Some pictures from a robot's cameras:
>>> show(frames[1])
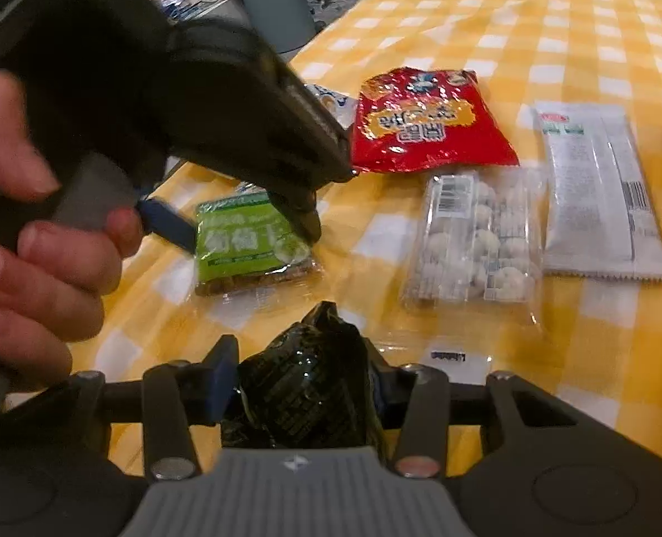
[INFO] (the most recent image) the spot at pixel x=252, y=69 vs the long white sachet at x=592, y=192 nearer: the spot at pixel x=252, y=69
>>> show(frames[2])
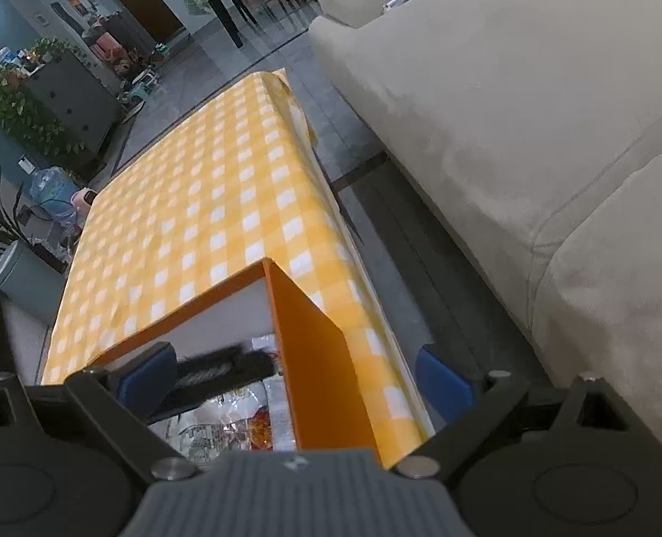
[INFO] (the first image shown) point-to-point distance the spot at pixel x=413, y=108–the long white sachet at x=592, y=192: 10.5 cm
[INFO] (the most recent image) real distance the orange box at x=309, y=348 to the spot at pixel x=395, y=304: 65.2 cm
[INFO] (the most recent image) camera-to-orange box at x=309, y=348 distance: 26.9 cm
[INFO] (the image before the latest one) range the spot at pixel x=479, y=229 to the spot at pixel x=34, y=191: 15.2 cm
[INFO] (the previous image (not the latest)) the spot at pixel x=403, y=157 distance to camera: 19.1 cm
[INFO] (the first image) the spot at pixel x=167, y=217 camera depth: 18.2 cm
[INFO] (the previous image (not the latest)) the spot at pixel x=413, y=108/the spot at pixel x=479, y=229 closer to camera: the spot at pixel x=479, y=229
